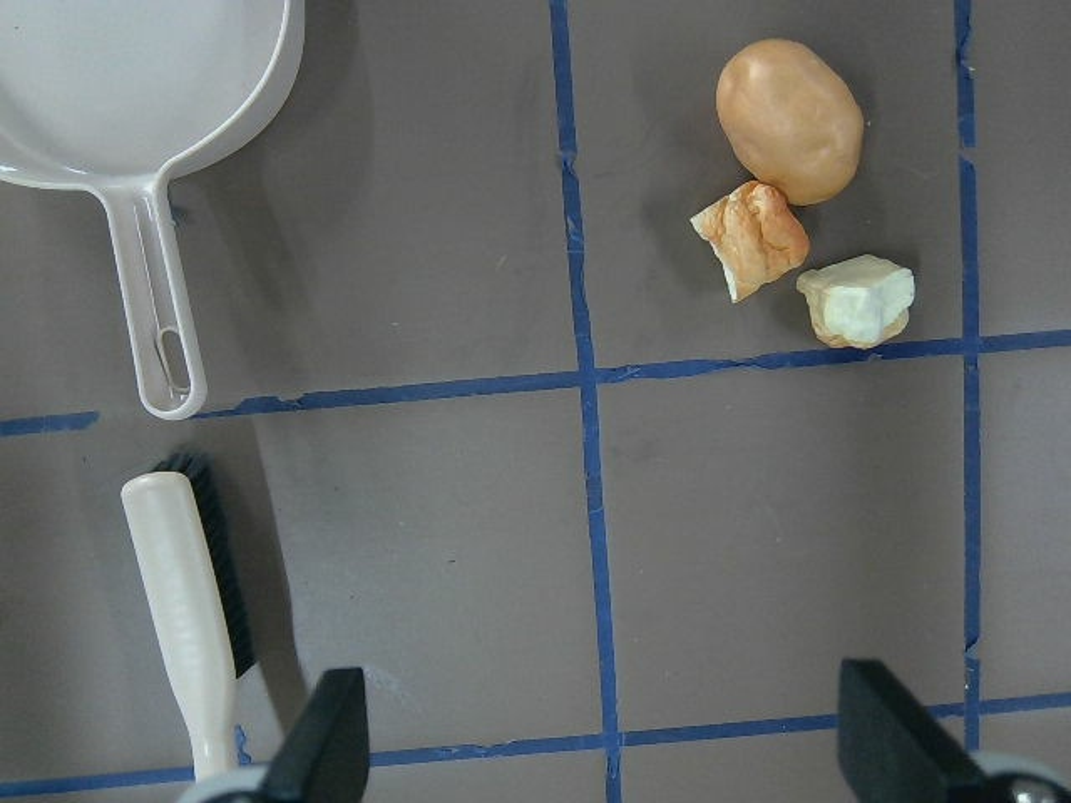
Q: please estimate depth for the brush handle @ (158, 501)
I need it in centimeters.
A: 43.6 cm.
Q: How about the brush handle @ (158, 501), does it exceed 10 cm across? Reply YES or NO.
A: NO.
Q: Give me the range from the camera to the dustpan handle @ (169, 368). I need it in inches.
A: 16.4 in.
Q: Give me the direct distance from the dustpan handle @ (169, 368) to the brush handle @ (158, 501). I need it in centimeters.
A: 7.8 cm.
